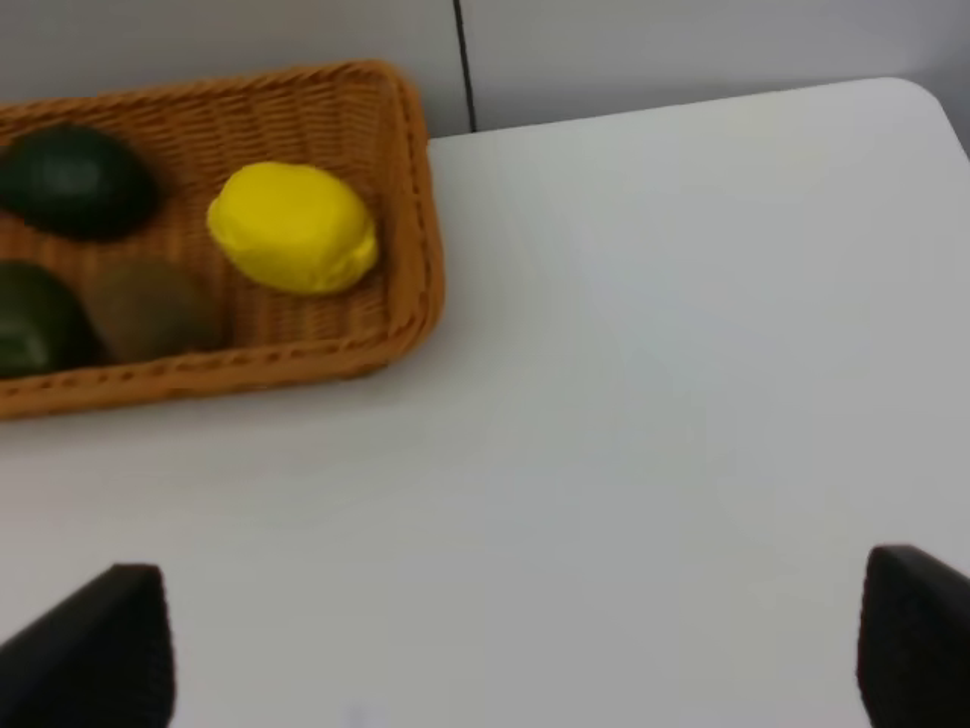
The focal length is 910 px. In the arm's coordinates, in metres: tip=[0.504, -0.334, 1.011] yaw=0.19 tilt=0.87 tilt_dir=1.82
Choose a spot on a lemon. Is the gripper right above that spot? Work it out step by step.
Lemon: pixel (296, 228)
Spot straight below the gripper: below the picture
Error right in the picture ≈ -0.108 m
Error up in the picture ≈ 0.237 m
Picture right, in the arm's axes = (cos(yaw), sin(yaw)) = (cos(0.19), sin(0.19)) = (0.982, 0.189)
Picture up, in the arm's axes = (-sin(yaw), cos(yaw)) = (-0.189, 0.982)
Move = error right × picture right + error up × picture up = -0.108 × (0.982, 0.189) + 0.237 × (-0.189, 0.982) = (-0.151, 0.212) m
Goal = tip + move = (0.504, -0.334) + (-0.151, 0.212) = (0.353, -0.122) m
Distance to move = √((-0.151)² + 0.212²) = 0.260 m
Lined up (within 0.02 m)? 0.260 ≥ 0.02, so no
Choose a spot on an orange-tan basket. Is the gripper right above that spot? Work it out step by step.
Orange-tan basket: pixel (417, 228)
Spot straight below the gripper: below the picture
Error right in the picture ≈ -0.050 m
Error up in the picture ≈ 0.238 m
Picture right, in the arm's axes = (cos(yaw), sin(yaw)) = (cos(0.19), sin(0.19)) = (0.982, 0.189)
Picture up, in the arm's axes = (-sin(yaw), cos(yaw)) = (-0.189, 0.982)
Move = error right × picture right + error up × picture up = -0.050 × (0.982, 0.189) + 0.238 × (-0.189, 0.982) = (-0.094, 0.224) m
Goal = tip + move = (0.504, -0.334) + (-0.094, 0.224) = (0.410, -0.110) m
Distance to move = √((-0.094)² + 0.224²) = 0.243 m
Lined up (within 0.02 m)? 0.243 ≥ 0.02, so no
